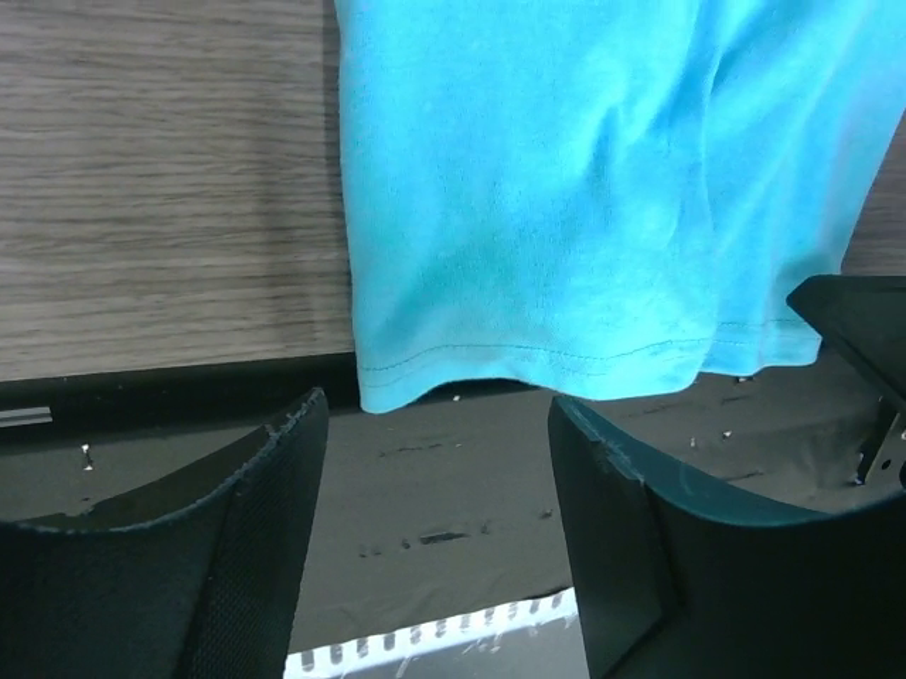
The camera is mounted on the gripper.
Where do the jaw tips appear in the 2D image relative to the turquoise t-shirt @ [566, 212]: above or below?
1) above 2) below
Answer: 2)
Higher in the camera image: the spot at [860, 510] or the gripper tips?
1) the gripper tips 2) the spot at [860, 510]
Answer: 1)
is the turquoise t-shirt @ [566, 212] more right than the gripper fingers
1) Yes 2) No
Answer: 1)
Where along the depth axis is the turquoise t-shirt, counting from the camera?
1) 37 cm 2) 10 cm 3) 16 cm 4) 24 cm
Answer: 3)
